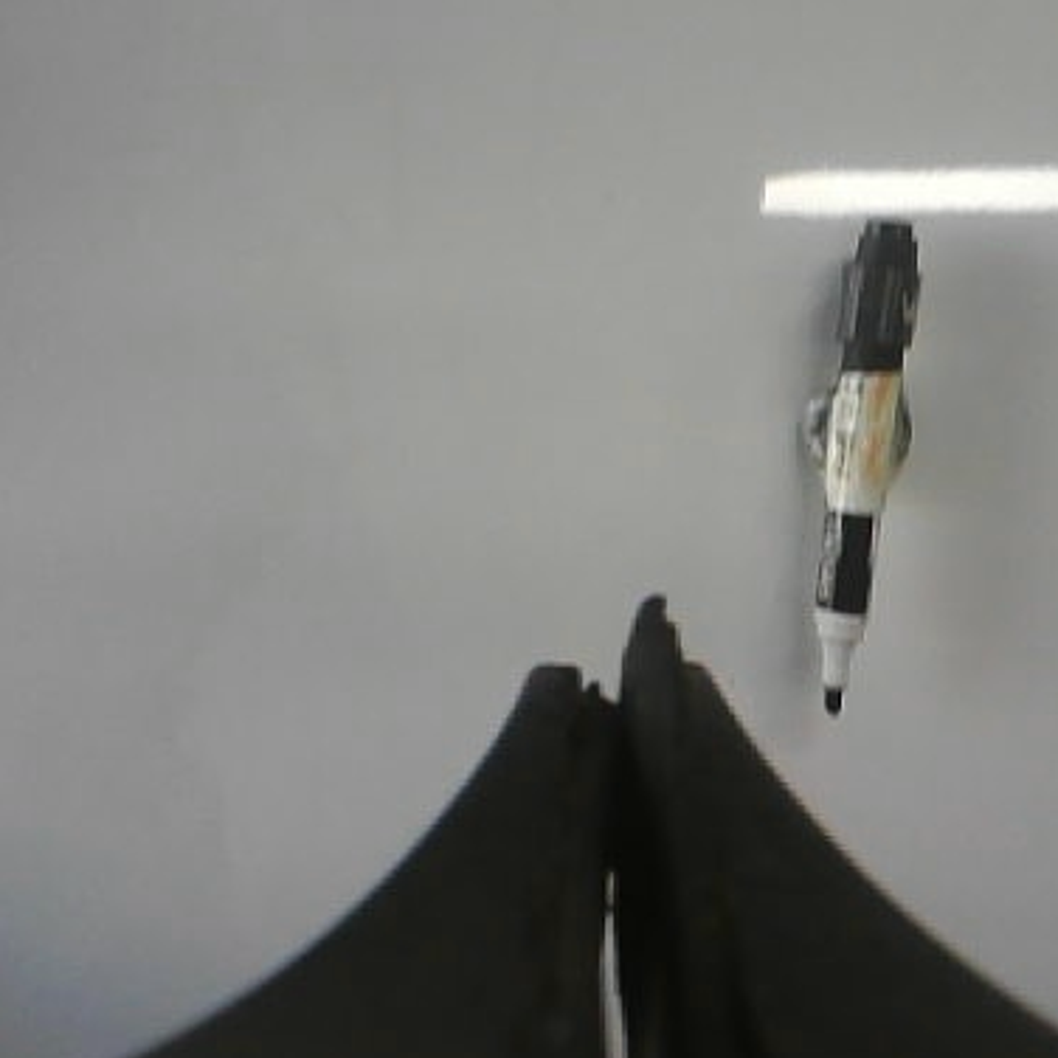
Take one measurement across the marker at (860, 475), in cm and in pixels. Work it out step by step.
Physical size ~ 13.3 cm
Edges: (831, 713), (892, 224)
Apparent size = sqrt((892 - 831)**2 + (713 - 224)**2) = 493 px
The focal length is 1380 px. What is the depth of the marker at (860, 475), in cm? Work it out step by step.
Depth = focal length * physical size / apparent size = 1380 * 13.3 / 493 = 37.2 cm
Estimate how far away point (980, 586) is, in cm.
39.8
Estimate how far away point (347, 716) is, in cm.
40.9
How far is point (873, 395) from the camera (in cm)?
36.6
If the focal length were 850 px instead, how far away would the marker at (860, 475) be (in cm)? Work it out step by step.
Depth = focal length * physical size / apparent size = 850 * 13.3 / 493 = 22.9 cm
